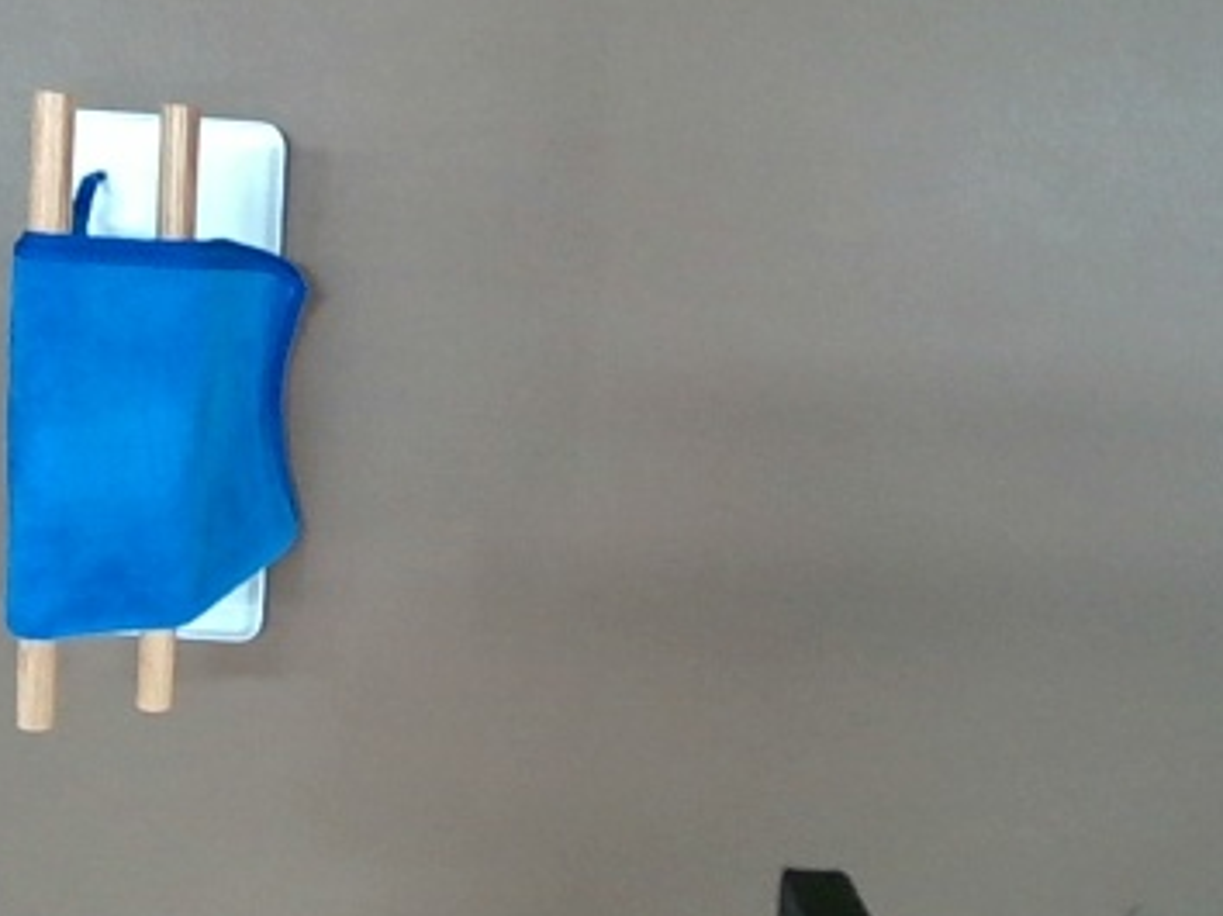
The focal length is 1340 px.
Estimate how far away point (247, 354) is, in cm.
56.7
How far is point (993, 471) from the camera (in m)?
0.647
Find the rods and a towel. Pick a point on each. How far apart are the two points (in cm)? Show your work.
Rods: at (46, 157), depth ~ 48.1 cm
Towel: at (150, 440), depth ~ 51.9 cm
Offset in the image plane ~ 10.6 cm
Depth offset = 51.9 - 48.1 = 3.8 cm
Distance = sqrt(offset in the image plane**2 + depth offset**2) = sqrt(10.6**2 + 3.8**2) = 11.3 cm
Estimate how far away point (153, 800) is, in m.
0.659
